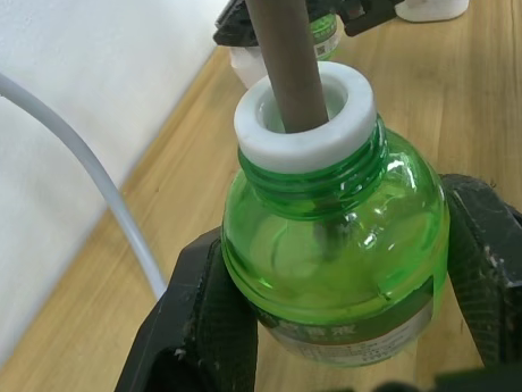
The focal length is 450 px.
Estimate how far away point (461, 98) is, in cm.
27.7
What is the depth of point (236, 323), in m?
0.081
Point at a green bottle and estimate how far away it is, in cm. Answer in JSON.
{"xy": [335, 217], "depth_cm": 7.3}
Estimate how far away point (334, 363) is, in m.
0.085
